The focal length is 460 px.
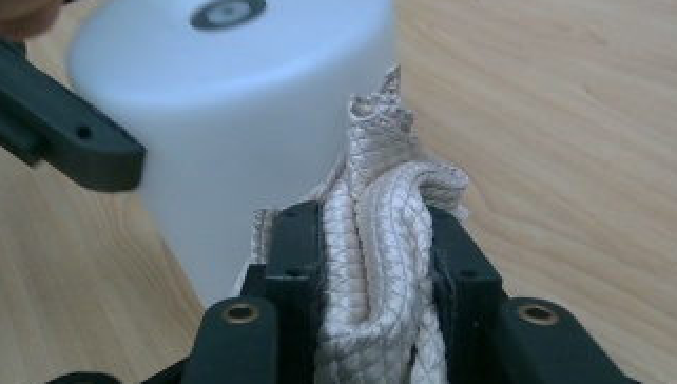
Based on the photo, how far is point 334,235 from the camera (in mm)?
95

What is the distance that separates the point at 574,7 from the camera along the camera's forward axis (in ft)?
1.08

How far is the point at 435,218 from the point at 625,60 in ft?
0.82

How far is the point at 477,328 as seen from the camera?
76 mm

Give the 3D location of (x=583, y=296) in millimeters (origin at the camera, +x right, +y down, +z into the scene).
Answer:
(95, 41, 179)

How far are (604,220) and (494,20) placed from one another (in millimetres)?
184

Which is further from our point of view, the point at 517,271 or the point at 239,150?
the point at 517,271

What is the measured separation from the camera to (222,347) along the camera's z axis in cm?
6.1

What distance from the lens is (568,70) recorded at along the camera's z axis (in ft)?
0.92

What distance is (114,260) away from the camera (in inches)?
8.54

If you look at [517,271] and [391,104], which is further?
[517,271]

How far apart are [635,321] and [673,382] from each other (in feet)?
0.07

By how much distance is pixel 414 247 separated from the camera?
3.53 inches

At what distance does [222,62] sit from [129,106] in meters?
0.02

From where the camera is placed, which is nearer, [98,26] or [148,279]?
[98,26]

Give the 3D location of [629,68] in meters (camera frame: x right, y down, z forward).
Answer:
(0.169, -0.071, 0.273)

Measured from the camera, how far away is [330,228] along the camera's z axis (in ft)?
0.32

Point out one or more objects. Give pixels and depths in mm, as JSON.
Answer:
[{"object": "cylinder", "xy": [237, 93], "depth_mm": 97}, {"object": "bunched cream quilted cloth", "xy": [382, 283], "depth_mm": 82}]
